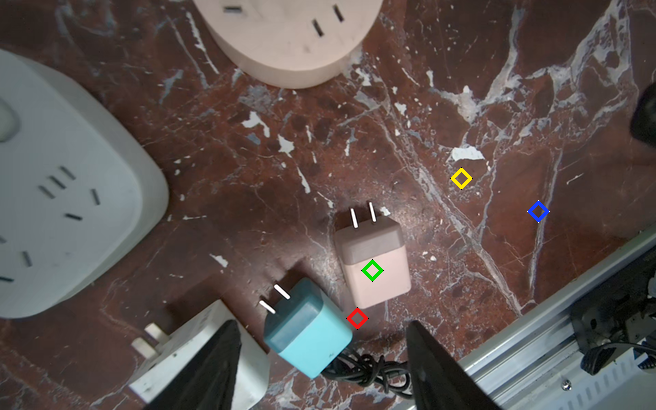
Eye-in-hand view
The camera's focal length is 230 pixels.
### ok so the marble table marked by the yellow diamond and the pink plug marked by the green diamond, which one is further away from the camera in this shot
the marble table

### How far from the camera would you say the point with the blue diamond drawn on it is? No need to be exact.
I'd estimate 19 centimeters.

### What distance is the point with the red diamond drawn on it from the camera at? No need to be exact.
Looks like 18 centimeters.

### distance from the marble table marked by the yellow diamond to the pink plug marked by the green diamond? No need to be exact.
Roughly 10 centimeters.

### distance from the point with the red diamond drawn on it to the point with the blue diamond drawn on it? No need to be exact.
roughly 17 centimeters

